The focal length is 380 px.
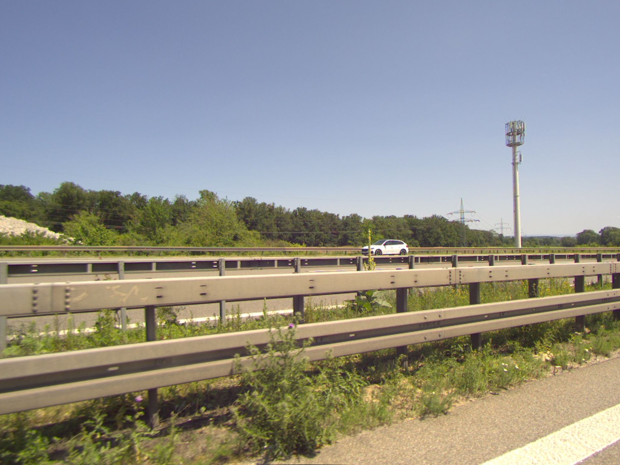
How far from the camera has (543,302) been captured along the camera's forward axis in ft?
16.8

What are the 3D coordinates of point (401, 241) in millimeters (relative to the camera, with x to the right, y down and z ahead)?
(8004, 811, 33563)

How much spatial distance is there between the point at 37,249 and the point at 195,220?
30.1 metres

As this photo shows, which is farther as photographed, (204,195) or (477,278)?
(204,195)

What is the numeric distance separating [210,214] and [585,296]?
51.5m

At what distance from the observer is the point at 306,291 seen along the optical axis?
11.4 ft

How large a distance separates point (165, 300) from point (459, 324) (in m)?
3.12

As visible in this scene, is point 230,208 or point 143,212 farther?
point 143,212

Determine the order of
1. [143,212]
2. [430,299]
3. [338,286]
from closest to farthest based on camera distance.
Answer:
1. [338,286]
2. [430,299]
3. [143,212]

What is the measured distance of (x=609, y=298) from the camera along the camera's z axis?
20.5 feet

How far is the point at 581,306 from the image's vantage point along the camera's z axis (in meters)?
5.63

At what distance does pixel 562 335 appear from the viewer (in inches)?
225

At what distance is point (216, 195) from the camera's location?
57070 millimetres

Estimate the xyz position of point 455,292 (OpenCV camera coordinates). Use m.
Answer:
(2.75, 1.10, 7.24)

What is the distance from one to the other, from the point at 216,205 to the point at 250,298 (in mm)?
55017

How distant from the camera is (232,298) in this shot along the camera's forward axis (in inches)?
122

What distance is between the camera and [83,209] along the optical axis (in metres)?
72.3

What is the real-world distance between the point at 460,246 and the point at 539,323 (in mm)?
38382

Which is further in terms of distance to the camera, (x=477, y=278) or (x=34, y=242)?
(x=34, y=242)

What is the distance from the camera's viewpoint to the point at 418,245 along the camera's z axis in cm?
3864

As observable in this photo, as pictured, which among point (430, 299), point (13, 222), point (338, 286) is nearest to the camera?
point (338, 286)

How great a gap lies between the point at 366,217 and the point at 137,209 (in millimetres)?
36643

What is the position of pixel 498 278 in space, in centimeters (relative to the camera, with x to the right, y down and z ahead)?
(246, 58, 500)
